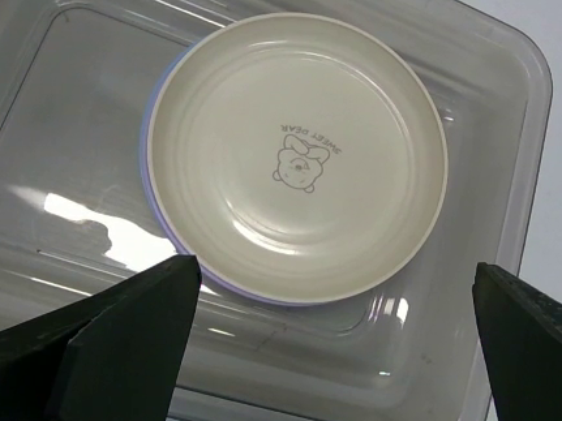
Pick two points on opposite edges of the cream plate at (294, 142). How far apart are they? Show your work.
True size ≈ 18.9 cm
Opposite edges: (184, 57), (407, 260)
Size in pixels = sqrt((407 - 184)^2 + (260 - 57)^2) = 302 px
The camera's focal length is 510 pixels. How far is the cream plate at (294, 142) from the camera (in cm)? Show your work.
Depth = focal length * true size / size in pixels = 510 * 18.9 / 302 = 31.9 cm
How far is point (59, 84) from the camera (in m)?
0.36
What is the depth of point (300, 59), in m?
0.34
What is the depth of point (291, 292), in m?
0.31
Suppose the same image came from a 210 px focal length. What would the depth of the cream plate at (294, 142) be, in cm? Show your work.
Depth = focal length * true size / size in pixels = 210 * 18.9 / 302 = 13.1 cm
